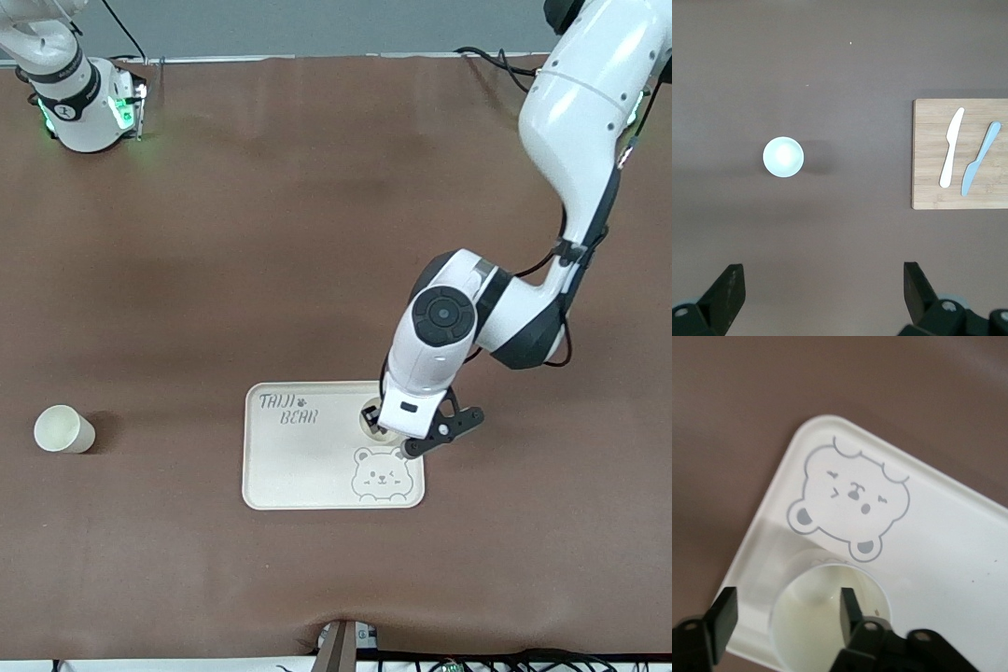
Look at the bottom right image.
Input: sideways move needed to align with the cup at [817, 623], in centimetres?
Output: 1.6 centimetres right
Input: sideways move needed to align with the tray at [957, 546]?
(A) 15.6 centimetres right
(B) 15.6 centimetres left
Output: (A) 15.6 centimetres right
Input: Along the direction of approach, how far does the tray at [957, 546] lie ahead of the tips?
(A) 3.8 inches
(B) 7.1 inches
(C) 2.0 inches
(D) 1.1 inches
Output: (A) 3.8 inches
